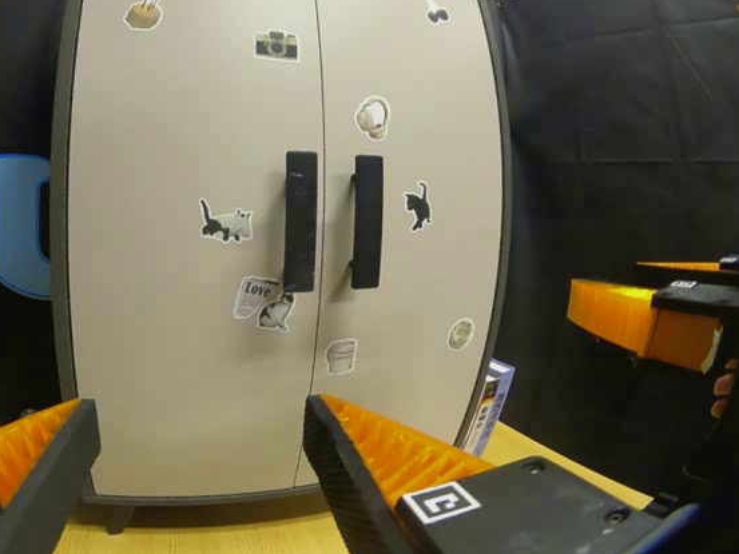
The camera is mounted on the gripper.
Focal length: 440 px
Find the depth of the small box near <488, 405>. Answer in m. 0.661 m
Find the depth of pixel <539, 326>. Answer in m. 1.265 m
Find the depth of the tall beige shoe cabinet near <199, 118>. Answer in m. 0.350 m
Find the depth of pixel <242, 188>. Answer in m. 0.384 m
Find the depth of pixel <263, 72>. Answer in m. 0.367 m
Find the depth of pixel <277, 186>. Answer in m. 0.399 m
